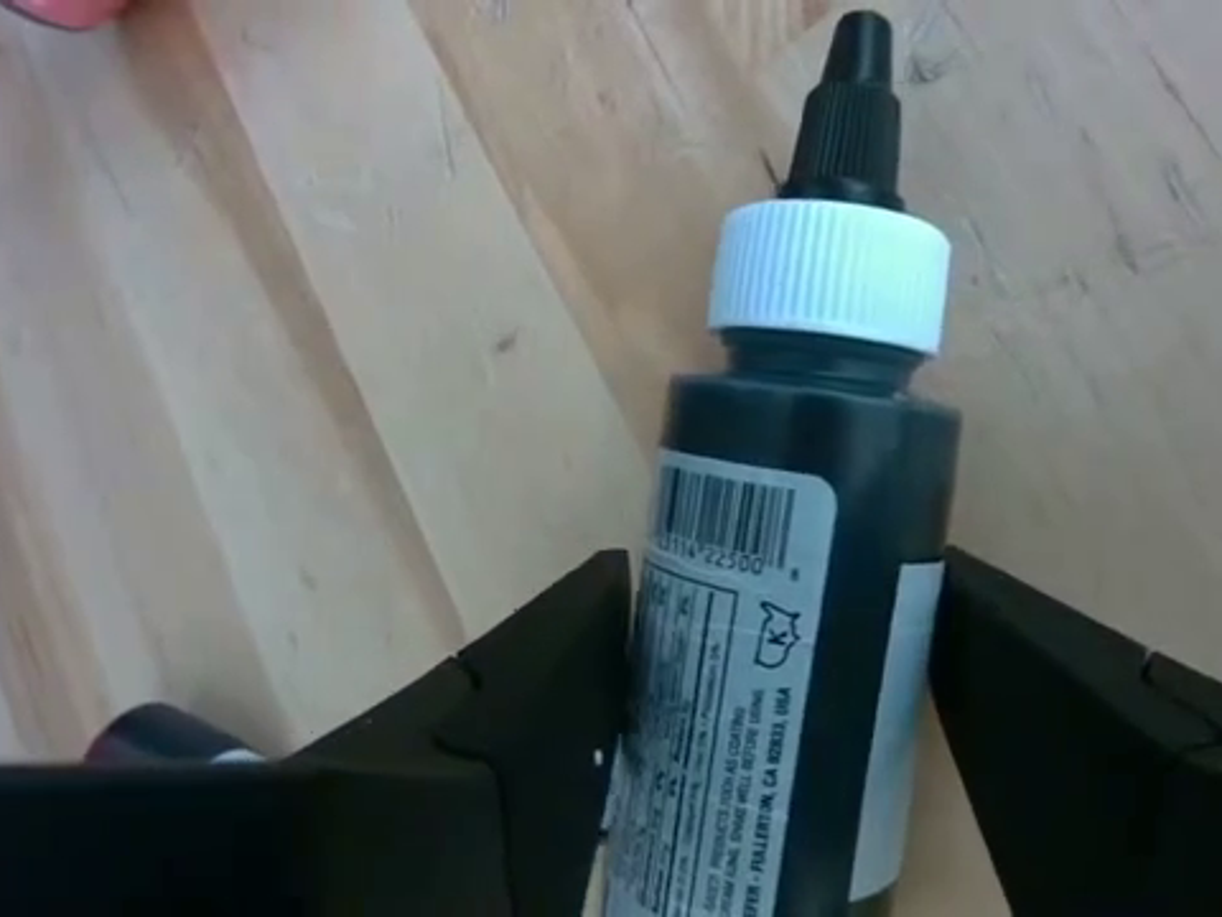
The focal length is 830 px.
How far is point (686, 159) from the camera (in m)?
0.111
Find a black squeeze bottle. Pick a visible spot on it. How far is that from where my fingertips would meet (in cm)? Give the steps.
Where the fingertips would meet: at (794, 595), depth ≈ 10.9 cm
Black squeeze bottle: at (790, 574), depth ≈ 8.3 cm
Ahead = object depth - fingertip depth = 8.3 - 10.9 = -2.6 cm
Right of the fingertips ≈ -0.3 cm
Down from the fingertips ≈ -0.7 cm
Straight-line distance = √(ahead² + right² + down²) = √((-2.6)² + (-0.3)² + (-0.7)²) = 2.7 cm
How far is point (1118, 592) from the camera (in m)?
0.092
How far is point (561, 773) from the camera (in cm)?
7.2
